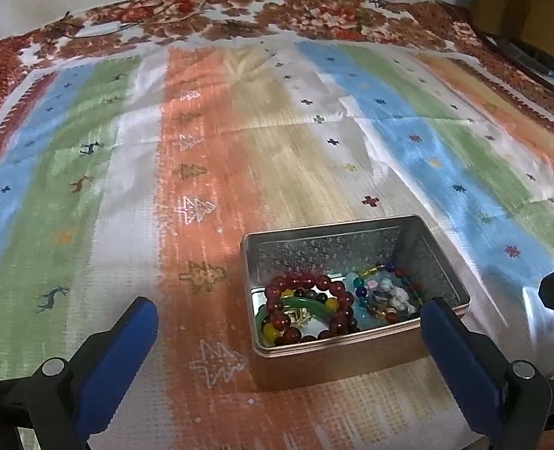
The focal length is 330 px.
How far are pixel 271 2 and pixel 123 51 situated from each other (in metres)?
0.514

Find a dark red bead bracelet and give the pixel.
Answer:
[310, 285]

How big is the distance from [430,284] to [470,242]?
0.138 metres

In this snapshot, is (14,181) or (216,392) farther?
(14,181)

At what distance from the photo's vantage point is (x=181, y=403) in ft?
0.642

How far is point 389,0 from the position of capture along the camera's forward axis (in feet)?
3.386

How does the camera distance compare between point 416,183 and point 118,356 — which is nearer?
point 118,356

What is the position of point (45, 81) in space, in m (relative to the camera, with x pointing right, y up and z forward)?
(-0.553, 0.329, 0.574)

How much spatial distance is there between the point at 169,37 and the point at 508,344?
0.952 m

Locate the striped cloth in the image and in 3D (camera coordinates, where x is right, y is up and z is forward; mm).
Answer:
(204, 157), at (-92, 84, 397)

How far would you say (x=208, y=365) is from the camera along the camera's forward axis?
21.9cm

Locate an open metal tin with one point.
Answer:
(436,263)

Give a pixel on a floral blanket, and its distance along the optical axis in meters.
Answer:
(336,15), 0.900 meters

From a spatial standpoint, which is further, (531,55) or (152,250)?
(531,55)

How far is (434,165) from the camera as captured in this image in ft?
1.381

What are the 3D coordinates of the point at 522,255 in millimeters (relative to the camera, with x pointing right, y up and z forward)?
(289, -40, 304)

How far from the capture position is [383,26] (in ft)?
2.991

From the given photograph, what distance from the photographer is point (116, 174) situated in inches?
14.26

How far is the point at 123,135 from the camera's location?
0.424m

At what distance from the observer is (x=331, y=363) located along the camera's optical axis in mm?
187

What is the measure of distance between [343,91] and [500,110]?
1.359ft
